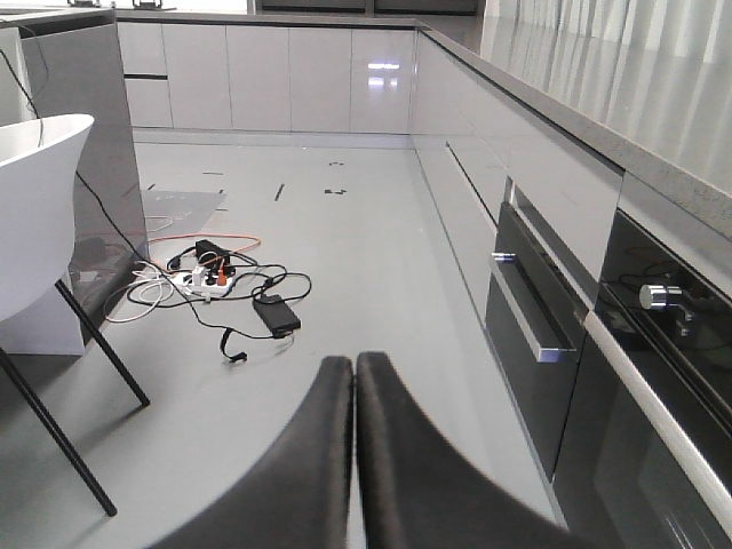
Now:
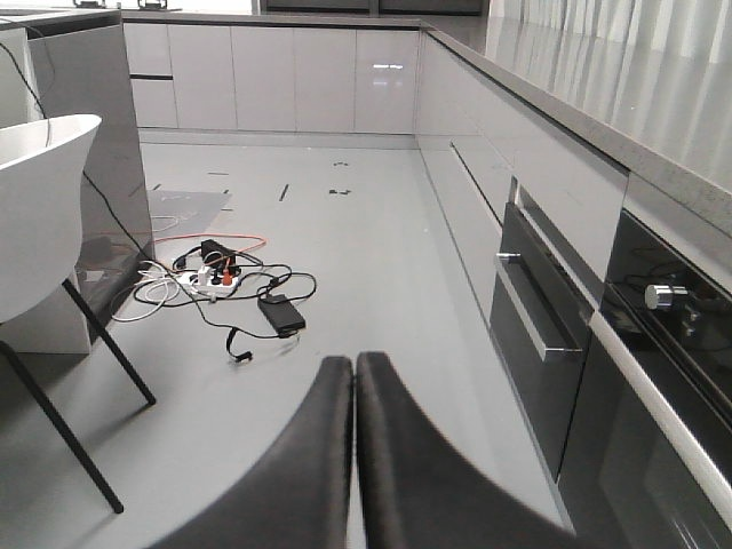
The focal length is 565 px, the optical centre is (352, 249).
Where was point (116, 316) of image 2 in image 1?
[109, 317]
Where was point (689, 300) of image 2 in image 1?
[683, 299]
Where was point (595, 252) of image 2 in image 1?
[589, 252]
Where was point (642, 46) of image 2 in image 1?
[636, 46]
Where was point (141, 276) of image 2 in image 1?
[135, 276]
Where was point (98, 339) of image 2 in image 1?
[92, 340]
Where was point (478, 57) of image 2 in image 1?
[474, 57]
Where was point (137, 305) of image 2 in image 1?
[131, 306]
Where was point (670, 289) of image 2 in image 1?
[665, 289]
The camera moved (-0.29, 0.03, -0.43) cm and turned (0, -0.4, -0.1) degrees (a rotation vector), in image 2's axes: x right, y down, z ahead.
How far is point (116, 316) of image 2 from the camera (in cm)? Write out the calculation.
Same point in image 1: (109, 317)
Lens distortion: small
Without the rotation = (109, 317) rotated by (0, 0.4, 0.1) degrees = (114, 316)
Disparity in x = 114 - 116 = -2 px, too small to triangulate
Estimated depth ~ 188.9 cm
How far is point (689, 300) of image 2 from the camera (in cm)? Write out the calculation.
Same point in image 1: (683, 299)
Lens distortion: small
Without the rotation = (683, 299) rotated by (0, 0.4, 0.1) degrees = (688, 300)
Disparity in x = 688 - 689 = -1 px, too small to triangulate
Estimated depth ~ 66.9 cm
